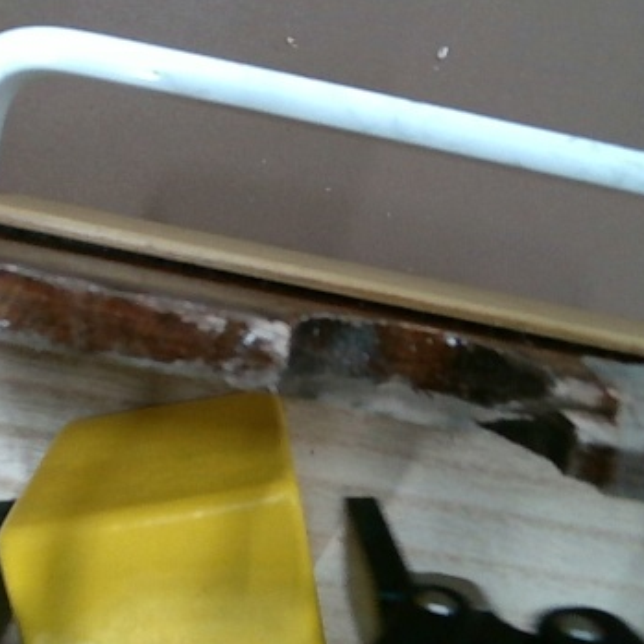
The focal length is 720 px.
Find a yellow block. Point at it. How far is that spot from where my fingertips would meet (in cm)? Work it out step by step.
Where the fingertips would meet: pixel (182, 525), depth ≈ 16.4 cm
Yellow block: pixel (154, 543), depth ≈ 11.1 cm
Ahead = object depth − fingertip depth = 11.1 − 16.4 = -5.3 cm
Right of the fingertips ≈ -0.1 cm
Down from the fingertips ≈ -1.6 cm
Straight-line distance = √(ahead² + right² + down²) = √((-5.3)² + (-0.1)² + (-1.6)²) = 5.5 cm
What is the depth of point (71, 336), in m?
0.09
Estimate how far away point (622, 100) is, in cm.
25.7
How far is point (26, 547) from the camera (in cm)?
11.2
